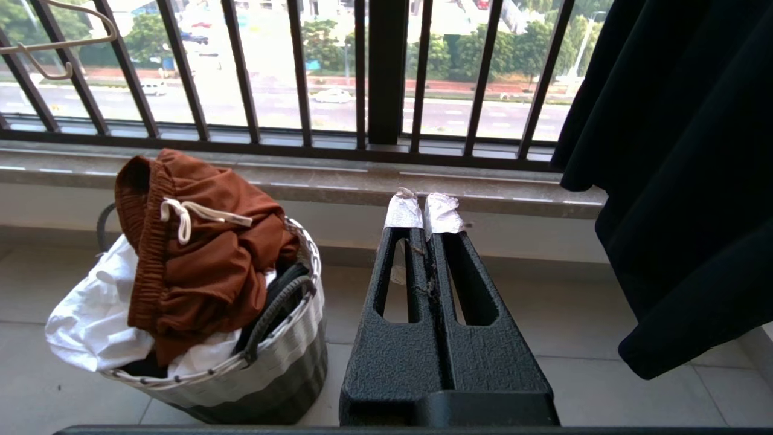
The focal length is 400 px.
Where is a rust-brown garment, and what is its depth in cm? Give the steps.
Pixel: (200, 280)
Endpoints: (152, 160), (236, 329)
Apparent span = sqrt((236 - 152)**2 + (329 - 160)**2) = 189 px
True span ~ 28.1 cm
Depth = focal length * true span / apparent span = 400 * 28.1 / 189 = 59.5 cm
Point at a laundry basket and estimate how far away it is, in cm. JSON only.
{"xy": [258, 390], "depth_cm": 61.7}
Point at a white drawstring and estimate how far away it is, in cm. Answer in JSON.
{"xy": [213, 215], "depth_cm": 58.4}
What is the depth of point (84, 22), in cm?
81.7
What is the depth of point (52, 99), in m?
0.95
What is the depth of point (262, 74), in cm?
87.8
